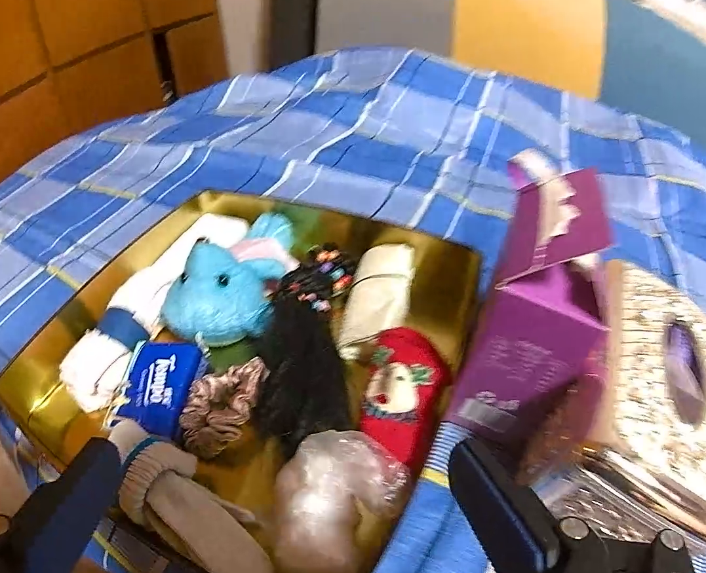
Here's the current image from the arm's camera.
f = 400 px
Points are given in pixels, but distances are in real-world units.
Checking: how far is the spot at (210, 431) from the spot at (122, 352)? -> It comes to 96 millimeters.
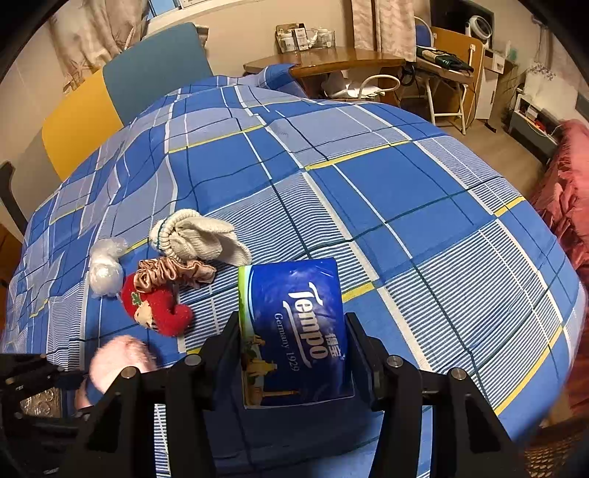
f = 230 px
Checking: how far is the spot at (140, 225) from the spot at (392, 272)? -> It comes to 318 millimeters.
